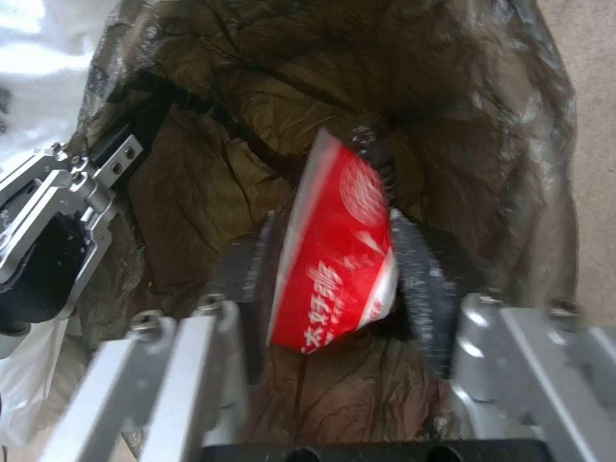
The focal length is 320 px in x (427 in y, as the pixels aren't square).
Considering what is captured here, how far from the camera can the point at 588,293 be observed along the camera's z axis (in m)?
0.427

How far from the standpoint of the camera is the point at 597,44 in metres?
0.472

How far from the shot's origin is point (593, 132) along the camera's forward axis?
1.486 feet

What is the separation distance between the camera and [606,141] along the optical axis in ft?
1.455

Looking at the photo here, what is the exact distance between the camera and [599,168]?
441 millimetres

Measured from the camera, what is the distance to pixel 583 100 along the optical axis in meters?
0.466

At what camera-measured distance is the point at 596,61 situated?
0.468 meters

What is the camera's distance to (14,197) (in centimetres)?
18.1
